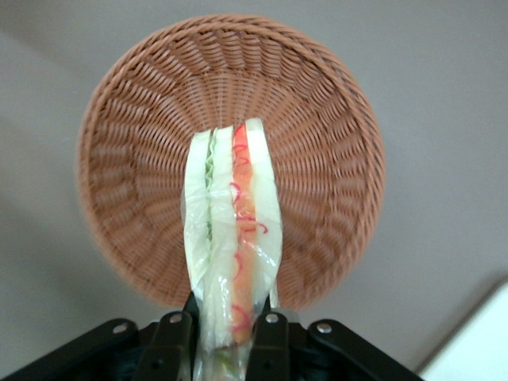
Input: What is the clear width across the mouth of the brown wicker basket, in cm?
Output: 26.8
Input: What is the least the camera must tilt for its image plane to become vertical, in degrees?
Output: 81
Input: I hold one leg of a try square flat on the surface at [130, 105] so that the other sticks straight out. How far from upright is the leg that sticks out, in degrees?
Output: 60
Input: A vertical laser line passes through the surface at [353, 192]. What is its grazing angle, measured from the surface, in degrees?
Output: 27
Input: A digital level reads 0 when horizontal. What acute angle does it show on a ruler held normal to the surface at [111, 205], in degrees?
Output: 32
